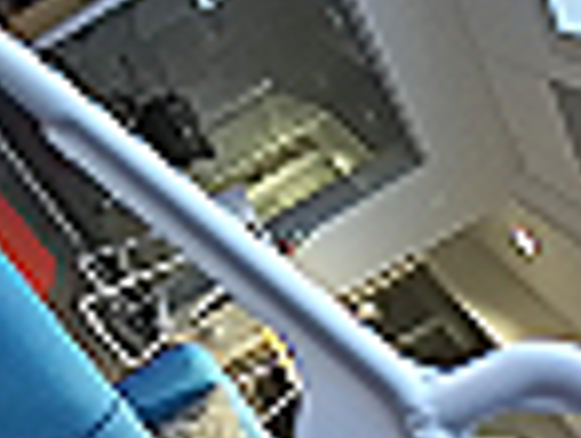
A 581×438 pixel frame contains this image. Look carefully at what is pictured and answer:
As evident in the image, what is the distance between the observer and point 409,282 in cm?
463.7

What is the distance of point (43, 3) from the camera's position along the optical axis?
3752 millimetres

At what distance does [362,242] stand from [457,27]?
133.0 centimetres

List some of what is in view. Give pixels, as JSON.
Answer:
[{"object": "sofa", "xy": [3, 394]}, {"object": "hanger", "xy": [378, 410]}]

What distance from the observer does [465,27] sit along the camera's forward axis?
4.122 m

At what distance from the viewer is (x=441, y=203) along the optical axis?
14.222 feet

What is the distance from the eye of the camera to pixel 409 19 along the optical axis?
4.072m

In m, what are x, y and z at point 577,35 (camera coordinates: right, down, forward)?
(1.247, -0.794, 3.218)

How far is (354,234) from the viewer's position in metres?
4.306

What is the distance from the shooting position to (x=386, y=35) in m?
4.076

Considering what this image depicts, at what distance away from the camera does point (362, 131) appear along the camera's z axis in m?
4.246

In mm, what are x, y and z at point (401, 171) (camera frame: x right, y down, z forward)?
(656, -277, 4278)
